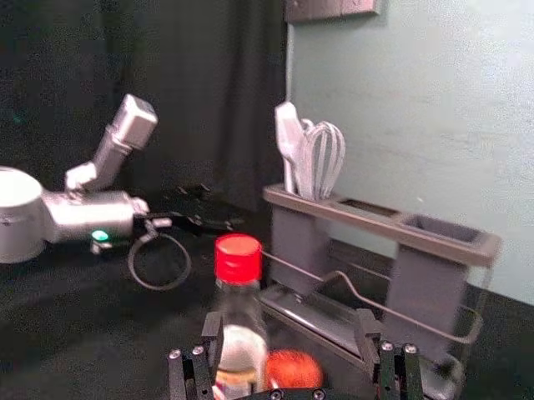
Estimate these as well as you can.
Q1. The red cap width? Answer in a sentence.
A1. Width-wise, the red cap comes in at 2.9 centimeters.

